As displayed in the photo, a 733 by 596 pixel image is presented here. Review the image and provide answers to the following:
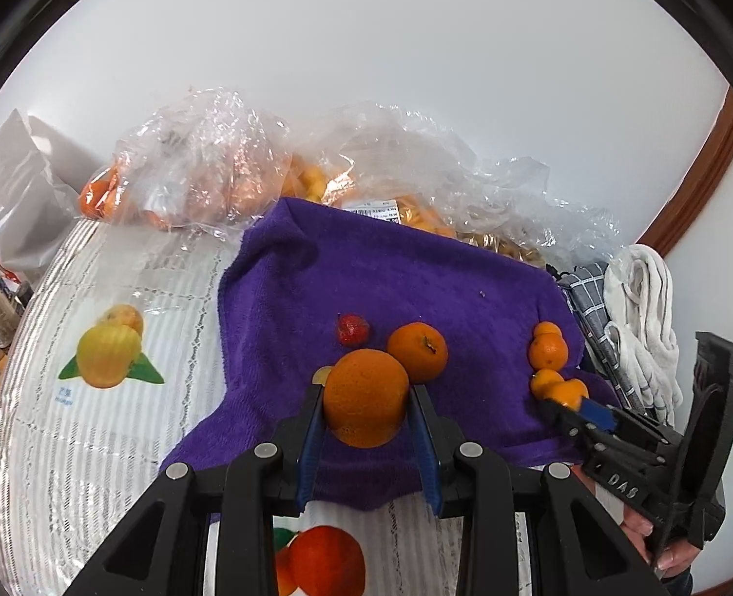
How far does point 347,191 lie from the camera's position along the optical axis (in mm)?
270

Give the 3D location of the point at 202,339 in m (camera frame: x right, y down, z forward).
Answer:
(-0.109, 0.026, 0.177)

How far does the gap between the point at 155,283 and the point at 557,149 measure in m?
0.504

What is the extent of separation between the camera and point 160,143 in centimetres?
18.8

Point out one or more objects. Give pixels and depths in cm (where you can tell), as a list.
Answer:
- purple towel [411,281]: 27.6 cm
- red fruit [353,328]: 19.6 cm
- tablecloth [104,320]

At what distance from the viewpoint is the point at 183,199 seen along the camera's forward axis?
208 millimetres

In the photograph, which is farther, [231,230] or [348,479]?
[231,230]

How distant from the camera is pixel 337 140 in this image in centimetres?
26.3

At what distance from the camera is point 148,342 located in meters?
0.160

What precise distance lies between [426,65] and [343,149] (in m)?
0.148

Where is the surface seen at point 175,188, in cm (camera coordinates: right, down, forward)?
(-16.1, -9.6, 20.3)

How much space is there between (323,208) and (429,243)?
0.348ft

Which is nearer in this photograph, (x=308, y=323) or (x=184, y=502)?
(x=184, y=502)

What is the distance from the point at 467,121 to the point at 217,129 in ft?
0.923

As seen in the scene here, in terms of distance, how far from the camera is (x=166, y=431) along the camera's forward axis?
0.132 metres

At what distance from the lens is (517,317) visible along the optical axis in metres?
0.301

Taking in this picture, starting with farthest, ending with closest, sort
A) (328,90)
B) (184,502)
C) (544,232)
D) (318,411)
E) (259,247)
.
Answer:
1. (544,232)
2. (328,90)
3. (259,247)
4. (318,411)
5. (184,502)

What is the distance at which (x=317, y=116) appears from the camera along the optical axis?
0.282 m
